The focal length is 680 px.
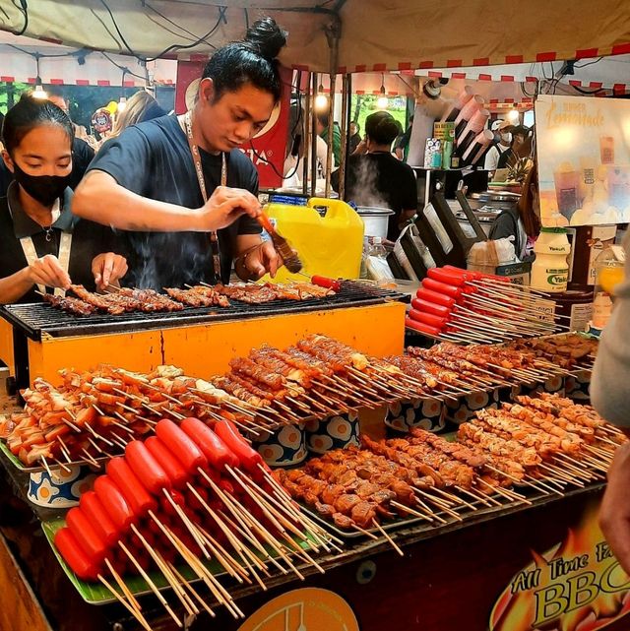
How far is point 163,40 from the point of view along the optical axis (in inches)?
220

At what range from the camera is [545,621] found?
2.90 m

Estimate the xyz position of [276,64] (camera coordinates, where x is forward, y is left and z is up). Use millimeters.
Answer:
(4605, 262, 1688)

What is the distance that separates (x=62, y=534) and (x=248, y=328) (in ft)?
5.09

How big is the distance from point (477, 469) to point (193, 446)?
122 cm

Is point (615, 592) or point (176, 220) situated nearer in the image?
point (615, 592)

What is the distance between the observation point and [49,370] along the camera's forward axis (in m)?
2.90

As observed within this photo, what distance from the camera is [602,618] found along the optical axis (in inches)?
122

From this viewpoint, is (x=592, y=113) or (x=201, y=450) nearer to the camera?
(x=201, y=450)

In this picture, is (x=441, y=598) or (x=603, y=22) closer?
(x=441, y=598)

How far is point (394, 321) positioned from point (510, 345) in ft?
2.21

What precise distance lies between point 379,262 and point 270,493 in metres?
3.92

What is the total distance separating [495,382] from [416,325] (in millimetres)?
1068

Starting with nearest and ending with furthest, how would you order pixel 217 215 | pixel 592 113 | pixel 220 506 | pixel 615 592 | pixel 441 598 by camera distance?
pixel 220 506, pixel 441 598, pixel 615 592, pixel 217 215, pixel 592 113

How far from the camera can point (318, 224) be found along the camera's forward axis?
5.41 meters

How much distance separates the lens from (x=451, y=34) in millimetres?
5367

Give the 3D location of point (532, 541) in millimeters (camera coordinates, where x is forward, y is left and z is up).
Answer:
(2791, -885, -923)

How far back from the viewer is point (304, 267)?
18.1 ft

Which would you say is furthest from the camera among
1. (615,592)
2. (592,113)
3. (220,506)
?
(592,113)

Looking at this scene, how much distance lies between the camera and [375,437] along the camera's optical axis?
3490 millimetres

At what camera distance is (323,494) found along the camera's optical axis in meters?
2.48

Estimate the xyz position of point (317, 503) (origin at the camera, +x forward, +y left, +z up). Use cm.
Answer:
(243, -1, -67)

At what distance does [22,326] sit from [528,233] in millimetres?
4890
